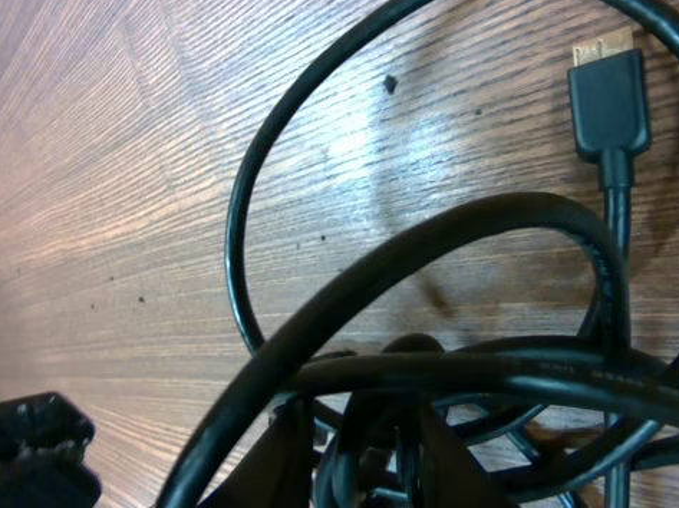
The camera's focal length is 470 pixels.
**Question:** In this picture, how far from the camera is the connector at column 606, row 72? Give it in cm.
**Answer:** ~10.0 centimeters

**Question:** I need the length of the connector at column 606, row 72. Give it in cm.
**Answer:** ~3.5 centimeters

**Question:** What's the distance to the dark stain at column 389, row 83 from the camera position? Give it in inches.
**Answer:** ~5.5 inches

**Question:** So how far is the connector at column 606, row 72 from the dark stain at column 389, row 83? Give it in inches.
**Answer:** ~2.4 inches

